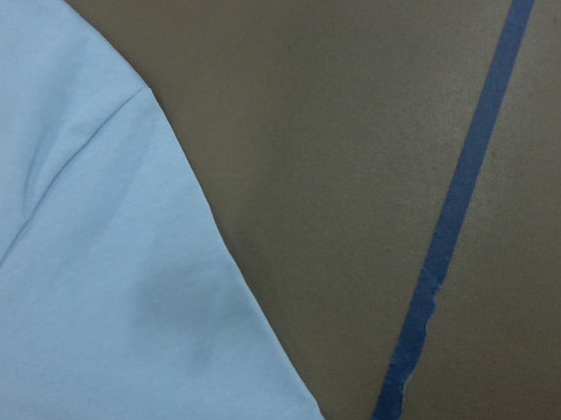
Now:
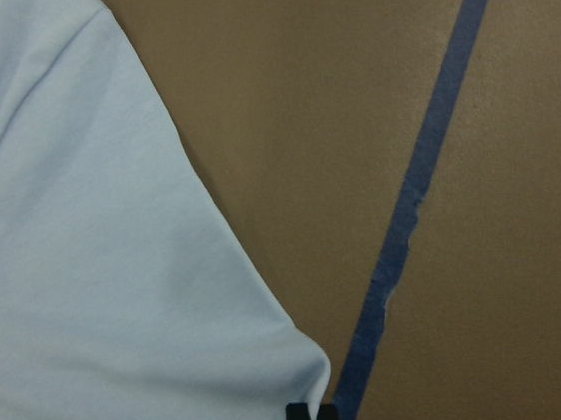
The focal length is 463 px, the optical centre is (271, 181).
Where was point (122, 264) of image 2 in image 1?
[151, 336]
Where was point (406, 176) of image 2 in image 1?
[424, 264]
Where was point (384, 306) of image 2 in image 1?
[402, 391]
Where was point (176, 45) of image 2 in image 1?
[211, 125]
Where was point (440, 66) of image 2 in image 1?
[456, 160]
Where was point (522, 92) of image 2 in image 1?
[532, 189]
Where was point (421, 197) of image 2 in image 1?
[438, 285]
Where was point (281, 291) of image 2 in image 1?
[304, 371]
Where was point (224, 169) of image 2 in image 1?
[253, 248]
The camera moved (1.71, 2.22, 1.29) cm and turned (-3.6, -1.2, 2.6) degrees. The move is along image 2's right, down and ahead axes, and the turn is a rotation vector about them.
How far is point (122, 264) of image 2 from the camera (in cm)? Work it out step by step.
Same point in image 1: (151, 336)
Lens distortion: small
Without the rotation = (151, 336) rotated by (3.6, 1.2, -2.6) degrees = (170, 308)
Shift in x = 170 - 122 = 48 px
Pixels from centre = 170 - 271 = -101 px
Depth = (focal length * move right - pixels from centre * move ahead) / shift = (463 * 1.71 - (-101) * 1.29) / 48 = (791.73 - (-130.29)) / 48 = 922.02 / 48 = 19.2 cm
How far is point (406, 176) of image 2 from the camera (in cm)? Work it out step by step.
Same point in image 1: (424, 264)
Lens distortion: small
Without the rotation = (424, 264) rotated by (3.6, 1.2, -2.6) degrees = (436, 228)
Shift in y = 228 - 176 = 52 px
Pixels from centre = 228 - 181 = 47 px
Depth = (focal length * move down - pixels from centre * move ahead) / shift = (463 * 2.22 - 47 * 1.29) / 52 = (1027.86 - 60.63) / 52 = 967.23 / 52 = 18.6 cm
